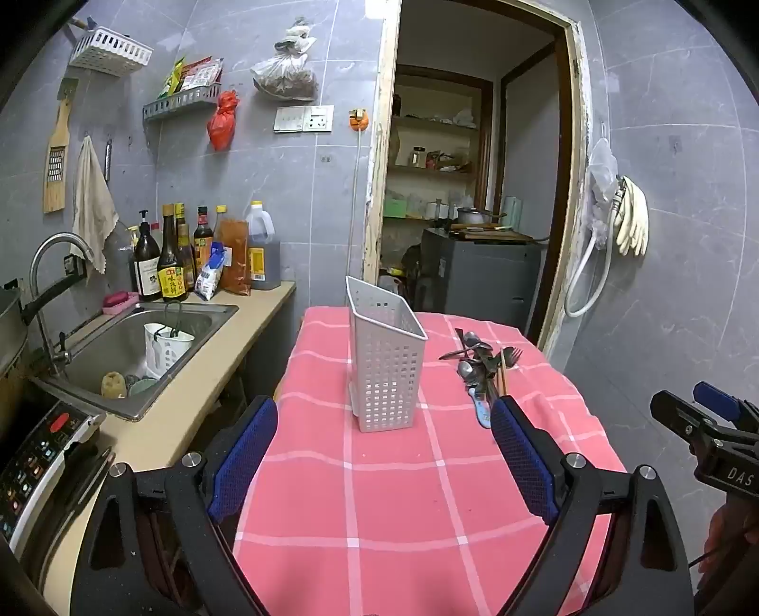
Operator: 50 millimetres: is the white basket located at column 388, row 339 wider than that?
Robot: Yep
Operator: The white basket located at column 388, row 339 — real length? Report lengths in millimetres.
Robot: 177 millimetres
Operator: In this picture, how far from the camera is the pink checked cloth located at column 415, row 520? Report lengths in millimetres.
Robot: 227 millimetres
